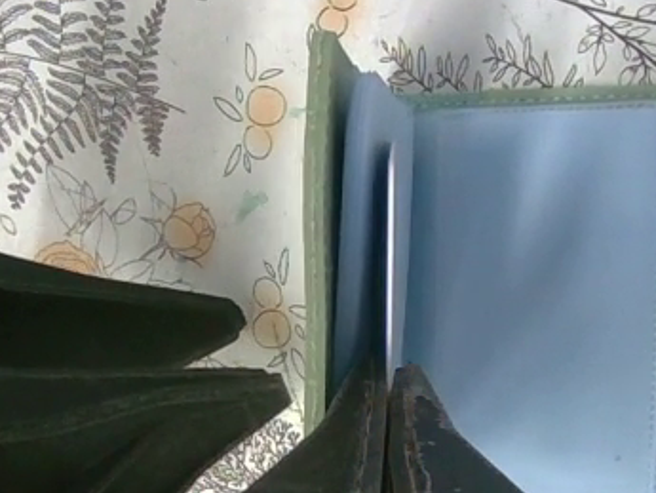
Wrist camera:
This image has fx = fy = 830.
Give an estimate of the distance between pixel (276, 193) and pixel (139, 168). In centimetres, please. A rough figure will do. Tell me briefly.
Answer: They're about 5 centimetres apart.
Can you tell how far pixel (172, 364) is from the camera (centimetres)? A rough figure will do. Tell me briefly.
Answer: 23 centimetres, roughly.
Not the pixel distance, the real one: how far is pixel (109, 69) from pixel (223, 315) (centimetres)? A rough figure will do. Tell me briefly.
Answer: I'd say 9 centimetres.
